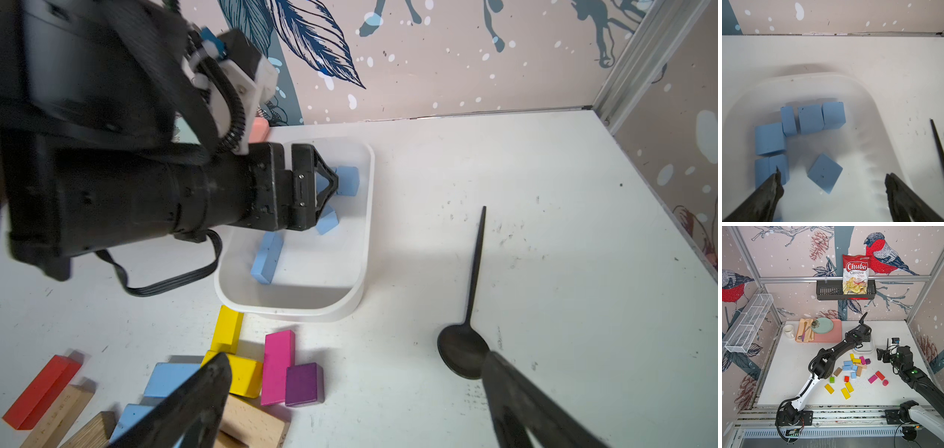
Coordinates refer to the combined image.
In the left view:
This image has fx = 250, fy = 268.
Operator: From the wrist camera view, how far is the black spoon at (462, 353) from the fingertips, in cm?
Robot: 18.5
